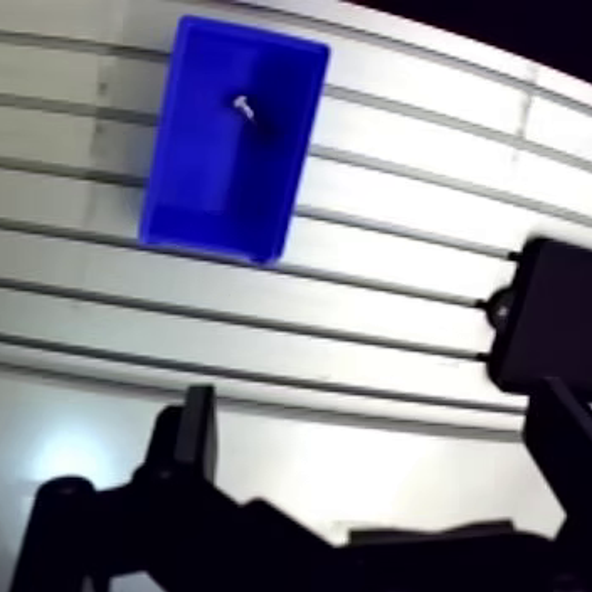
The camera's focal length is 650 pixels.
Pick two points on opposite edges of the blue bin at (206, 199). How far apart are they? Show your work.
True span ≈ 10.4 cm
Edge pixels: (156, 126), (306, 158)
Apparent span = sqrt((306 - 156)^2 + (158 - 126)^2) = 153 px
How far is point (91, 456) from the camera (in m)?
0.561
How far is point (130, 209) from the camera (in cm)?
49.9
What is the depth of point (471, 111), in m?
0.497
